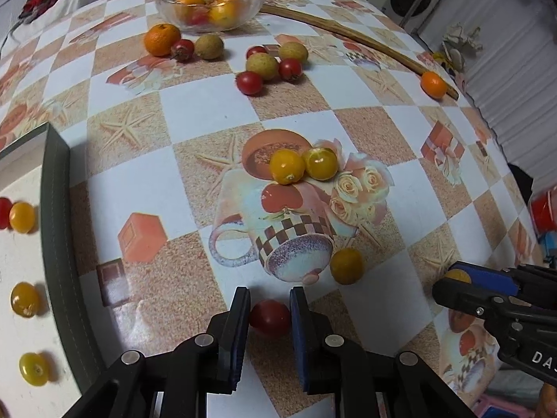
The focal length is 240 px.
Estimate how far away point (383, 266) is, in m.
0.15
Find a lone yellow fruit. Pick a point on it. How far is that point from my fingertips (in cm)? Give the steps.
Where the fingertips would meet: at (269, 294), depth ≈ 13.1 cm
Lone yellow fruit: at (346, 265), depth ≈ 12.9 cm
Forward = object depth - fingertip depth = 12.9 - 13.1 = -0.2 cm
Right of the fingertips ≈ 4.3 cm
Down from the fingertips ≈ -1.6 cm
Straight-line distance = √(forward² + right² + down²) = √((-0.2)² + 4.3² + (-1.6)²) = 4.6 cm
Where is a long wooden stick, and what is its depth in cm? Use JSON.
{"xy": [346, 33], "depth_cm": 22.9}
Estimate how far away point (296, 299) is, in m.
0.11
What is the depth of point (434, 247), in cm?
16.7
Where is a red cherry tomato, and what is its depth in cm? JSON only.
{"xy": [270, 319], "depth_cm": 11.0}
